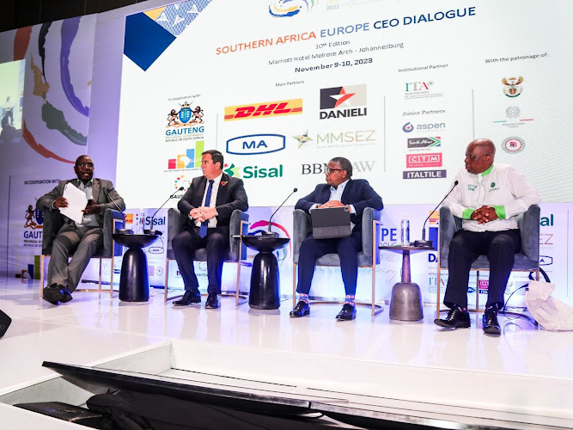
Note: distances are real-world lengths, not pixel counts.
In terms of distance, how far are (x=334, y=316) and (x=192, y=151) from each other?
95.7 inches

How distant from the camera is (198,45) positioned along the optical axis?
4.77 metres

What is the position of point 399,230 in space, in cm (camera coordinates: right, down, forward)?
(98, 13, 397)

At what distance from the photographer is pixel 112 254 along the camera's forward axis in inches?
146

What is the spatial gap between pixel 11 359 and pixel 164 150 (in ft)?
11.3

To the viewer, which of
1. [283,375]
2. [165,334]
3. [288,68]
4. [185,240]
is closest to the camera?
[283,375]

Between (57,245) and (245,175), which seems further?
(245,175)

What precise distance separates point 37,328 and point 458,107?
3.44 m

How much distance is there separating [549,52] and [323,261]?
7.97 feet

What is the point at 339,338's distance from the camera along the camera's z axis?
2291 mm

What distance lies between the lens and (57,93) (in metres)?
5.57

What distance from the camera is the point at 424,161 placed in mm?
3913

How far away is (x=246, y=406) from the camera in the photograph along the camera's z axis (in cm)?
108

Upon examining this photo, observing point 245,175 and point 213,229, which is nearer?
point 213,229

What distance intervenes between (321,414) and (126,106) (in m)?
4.76

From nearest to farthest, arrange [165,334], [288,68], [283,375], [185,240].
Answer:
[283,375] → [165,334] → [185,240] → [288,68]

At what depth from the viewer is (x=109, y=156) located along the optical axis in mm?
5102

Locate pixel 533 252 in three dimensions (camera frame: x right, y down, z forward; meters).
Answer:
(1.49, 0.23, 2.78)

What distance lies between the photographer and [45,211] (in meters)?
3.78

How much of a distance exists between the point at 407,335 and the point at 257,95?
291 centimetres

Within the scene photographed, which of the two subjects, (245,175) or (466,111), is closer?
(466,111)

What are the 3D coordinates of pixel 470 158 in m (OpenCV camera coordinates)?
(1.20, -0.37, 2.99)

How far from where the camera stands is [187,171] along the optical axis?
4719mm
